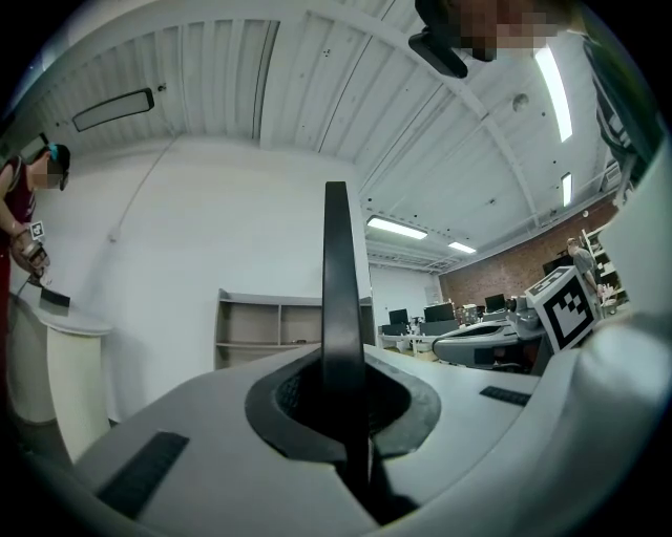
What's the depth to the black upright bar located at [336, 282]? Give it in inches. 3 in.
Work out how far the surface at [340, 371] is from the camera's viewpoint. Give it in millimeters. 67 mm.
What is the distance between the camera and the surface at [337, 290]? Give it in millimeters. 82 mm.
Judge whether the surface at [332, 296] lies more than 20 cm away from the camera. No.
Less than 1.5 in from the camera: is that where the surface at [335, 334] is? No.
